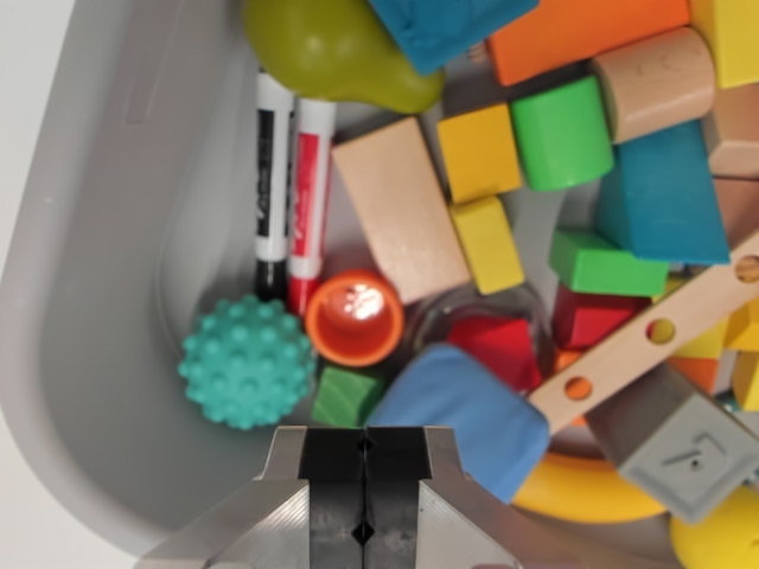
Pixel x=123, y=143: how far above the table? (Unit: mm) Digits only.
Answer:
90
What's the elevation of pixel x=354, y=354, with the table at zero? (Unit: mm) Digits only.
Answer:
22
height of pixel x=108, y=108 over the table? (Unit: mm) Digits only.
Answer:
105
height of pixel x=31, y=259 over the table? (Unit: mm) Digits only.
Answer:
116
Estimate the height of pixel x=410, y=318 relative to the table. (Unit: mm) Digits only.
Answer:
0
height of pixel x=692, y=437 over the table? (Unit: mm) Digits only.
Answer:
53
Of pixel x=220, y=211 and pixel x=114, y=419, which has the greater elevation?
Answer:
pixel x=114, y=419
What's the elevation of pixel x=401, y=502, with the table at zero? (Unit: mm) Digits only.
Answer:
232
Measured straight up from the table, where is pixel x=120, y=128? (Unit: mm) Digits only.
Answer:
95
